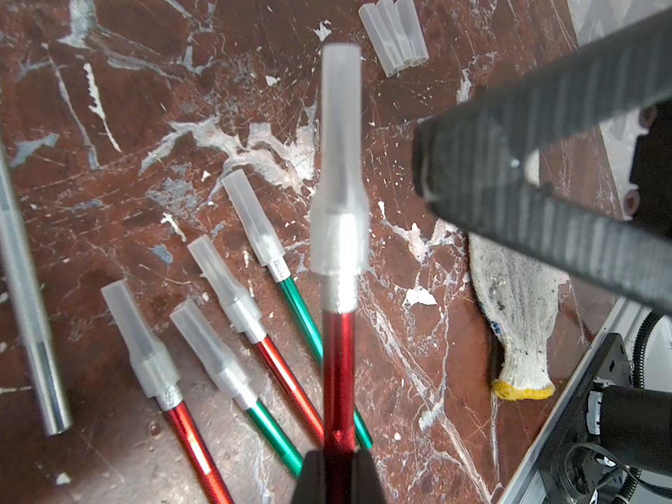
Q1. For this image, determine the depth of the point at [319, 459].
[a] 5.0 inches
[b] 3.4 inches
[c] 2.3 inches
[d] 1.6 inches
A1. [b]

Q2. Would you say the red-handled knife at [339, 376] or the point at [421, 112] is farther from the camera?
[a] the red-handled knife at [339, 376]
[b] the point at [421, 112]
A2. [b]

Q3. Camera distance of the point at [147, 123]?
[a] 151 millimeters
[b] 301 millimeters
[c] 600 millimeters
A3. [a]

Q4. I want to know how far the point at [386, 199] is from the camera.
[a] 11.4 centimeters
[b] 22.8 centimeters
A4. [b]

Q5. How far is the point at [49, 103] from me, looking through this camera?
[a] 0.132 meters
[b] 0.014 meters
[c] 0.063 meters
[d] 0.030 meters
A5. [a]

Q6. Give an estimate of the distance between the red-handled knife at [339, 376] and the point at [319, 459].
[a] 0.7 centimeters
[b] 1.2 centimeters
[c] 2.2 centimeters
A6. [c]

